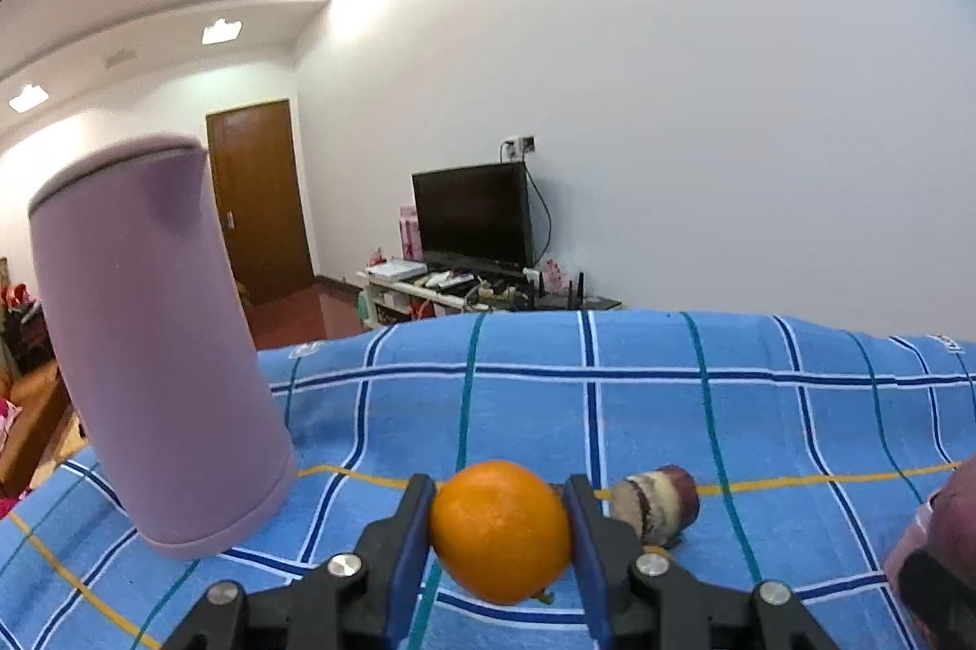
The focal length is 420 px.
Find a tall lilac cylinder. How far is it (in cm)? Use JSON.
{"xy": [154, 349], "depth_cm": 15.3}
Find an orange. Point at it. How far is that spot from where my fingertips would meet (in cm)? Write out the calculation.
Where the fingertips would meet: at (497, 490), depth ≈ 13.1 cm
Orange: at (500, 528), depth ≈ 9.4 cm
Ahead = object depth - fingertip depth = 9.4 - 13.1 = -3.7 cm
Right of the fingertips ≈ 0.1 cm
Down from the fingertips ≈ 0.0 cm
Straight-line distance = √(ahead² + right² + down²) = √((-3.7)² + 0.1² + 0.0²) = 3.7 cm
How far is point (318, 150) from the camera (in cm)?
311.5
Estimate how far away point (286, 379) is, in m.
0.318
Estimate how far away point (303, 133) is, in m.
3.265
